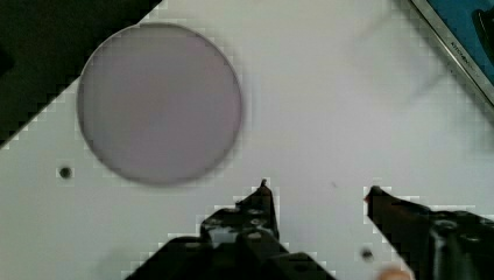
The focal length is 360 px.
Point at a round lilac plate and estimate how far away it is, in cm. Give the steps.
Position in the image: (159, 102)
Edges: (77, 103), (242, 103)
Size in pixels = 242 - 77 = 165 px
True size ≈ 23.0 cm
Distance from the camera = focal length · true size / size in pixels = 360 · 23.0 / 165 = 50.2 cm
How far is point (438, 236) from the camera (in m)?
0.12
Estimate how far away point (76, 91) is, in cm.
50.3
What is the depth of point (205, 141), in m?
0.51
